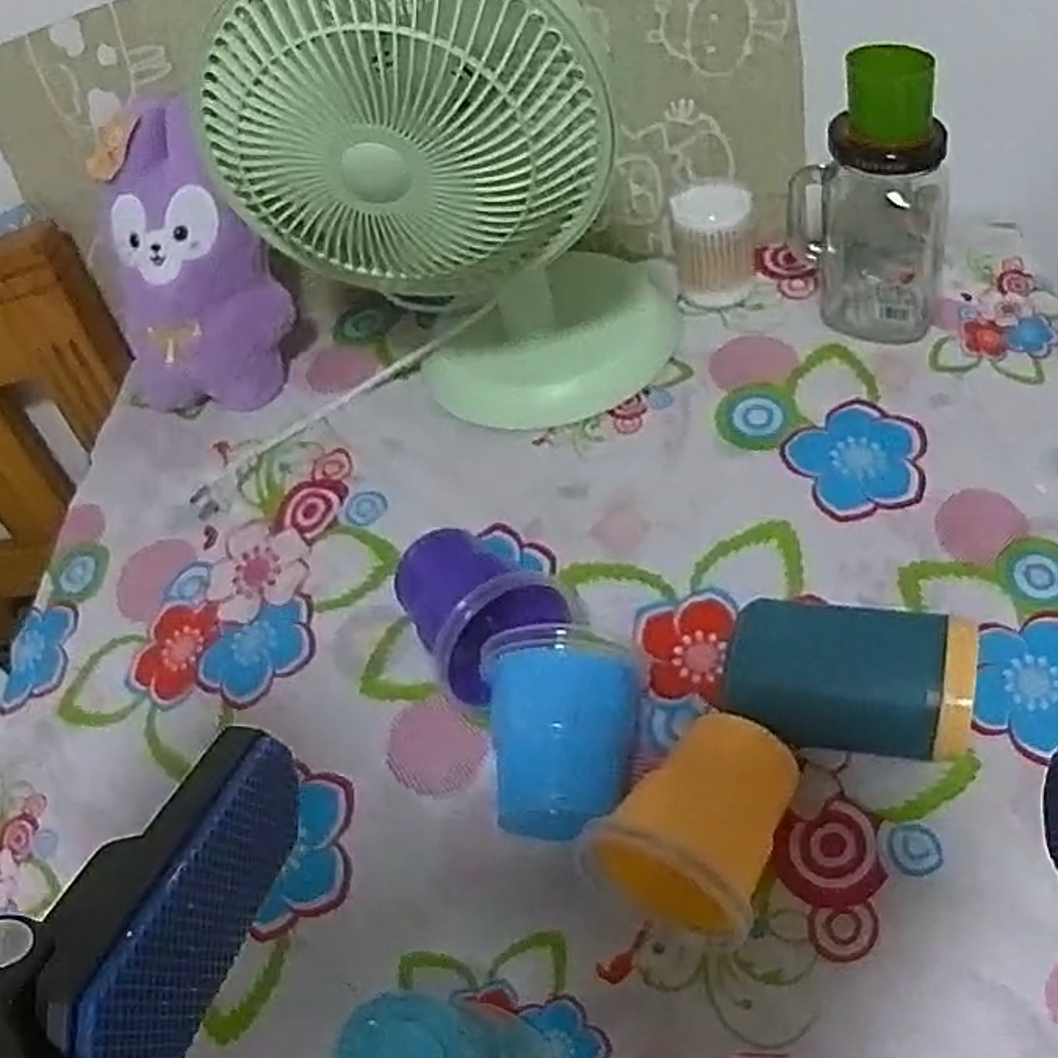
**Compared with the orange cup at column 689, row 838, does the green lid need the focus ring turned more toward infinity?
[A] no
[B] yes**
[B] yes

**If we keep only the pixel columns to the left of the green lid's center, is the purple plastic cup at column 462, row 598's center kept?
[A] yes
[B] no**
[A] yes

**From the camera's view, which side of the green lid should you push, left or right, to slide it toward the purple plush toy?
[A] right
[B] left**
[A] right

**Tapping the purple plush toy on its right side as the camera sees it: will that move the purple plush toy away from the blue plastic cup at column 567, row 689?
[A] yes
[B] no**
[A] yes

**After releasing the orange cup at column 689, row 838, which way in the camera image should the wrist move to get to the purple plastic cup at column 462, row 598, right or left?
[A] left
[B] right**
[A] left

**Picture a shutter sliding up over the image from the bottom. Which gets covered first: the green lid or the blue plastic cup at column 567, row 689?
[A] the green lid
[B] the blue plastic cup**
[B] the blue plastic cup

